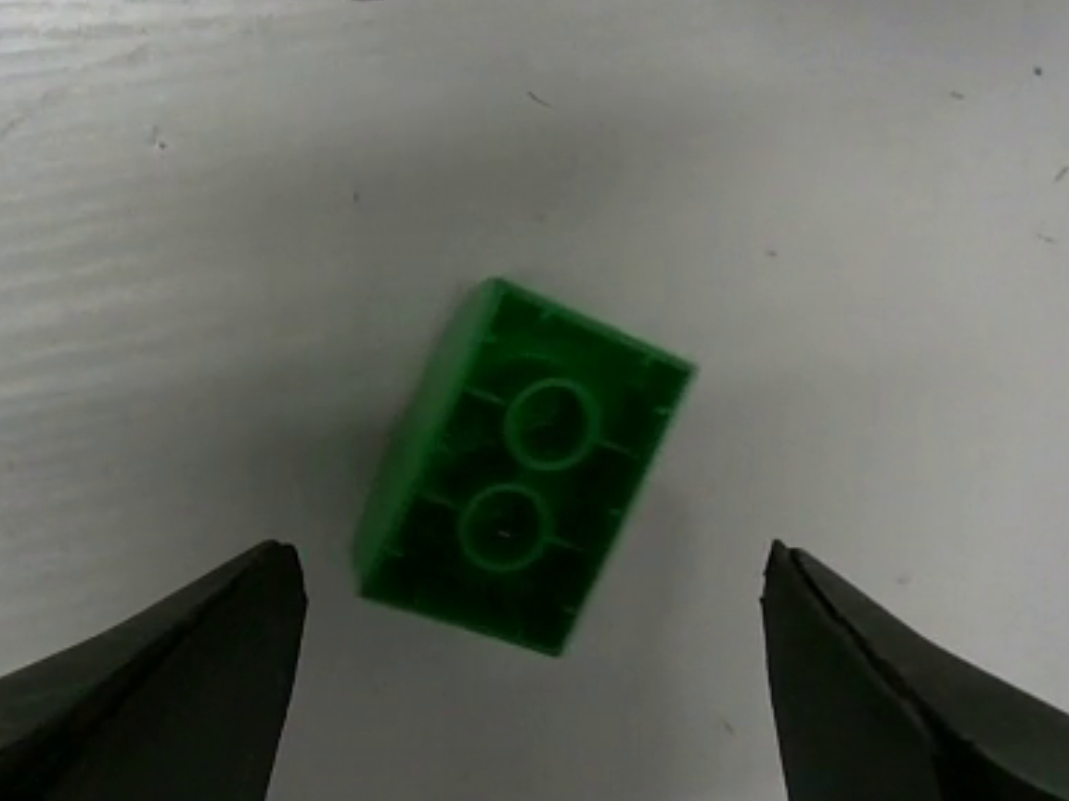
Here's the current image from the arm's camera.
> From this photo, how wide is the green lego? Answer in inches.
I'd put it at 1.4 inches.
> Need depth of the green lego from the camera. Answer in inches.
6.2 inches or so.
